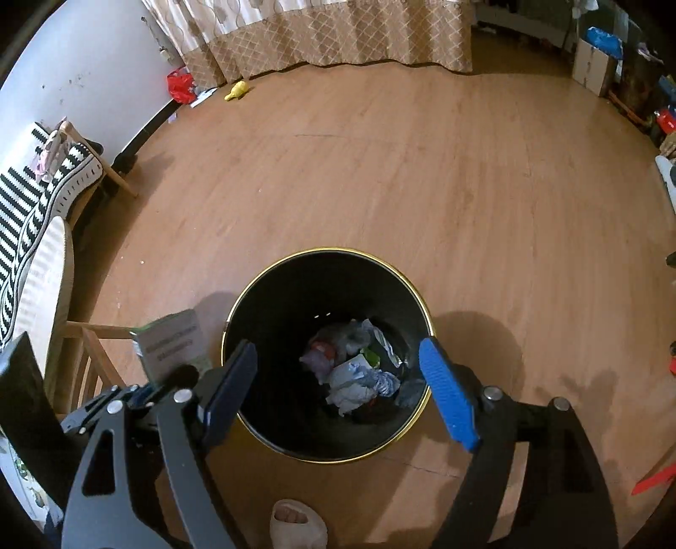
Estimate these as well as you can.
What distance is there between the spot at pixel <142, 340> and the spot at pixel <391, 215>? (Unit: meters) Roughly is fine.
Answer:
Looks like 0.58m.
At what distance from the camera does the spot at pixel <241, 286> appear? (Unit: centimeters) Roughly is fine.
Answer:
It's 63cm away.
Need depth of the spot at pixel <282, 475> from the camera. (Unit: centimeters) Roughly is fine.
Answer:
42cm from the camera.
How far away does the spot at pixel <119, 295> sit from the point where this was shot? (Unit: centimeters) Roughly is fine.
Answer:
It's roughly 75cm from the lens.
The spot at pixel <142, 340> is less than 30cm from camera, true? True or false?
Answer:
true
